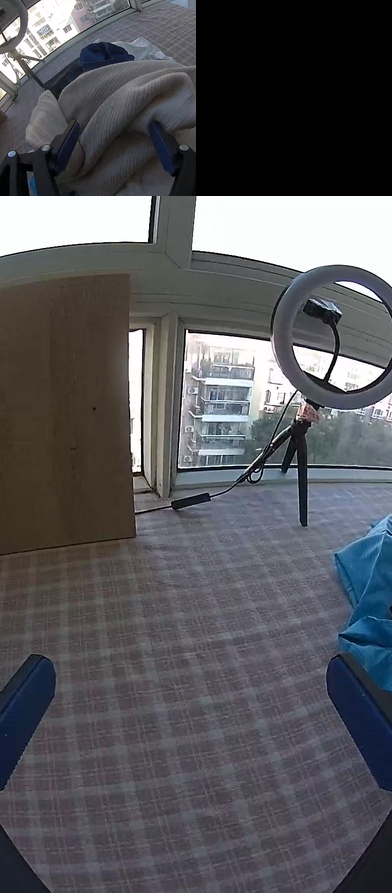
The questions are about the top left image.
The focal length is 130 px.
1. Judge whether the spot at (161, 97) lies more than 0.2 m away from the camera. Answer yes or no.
No.
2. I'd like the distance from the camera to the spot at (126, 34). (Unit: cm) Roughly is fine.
Around 52 cm.
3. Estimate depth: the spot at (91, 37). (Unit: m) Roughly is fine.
Around 0.61 m.
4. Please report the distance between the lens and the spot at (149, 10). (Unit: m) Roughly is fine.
Around 0.59 m.
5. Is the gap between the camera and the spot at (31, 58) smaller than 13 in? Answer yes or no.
No.
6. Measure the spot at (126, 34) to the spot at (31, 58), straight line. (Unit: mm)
Around 485 mm.
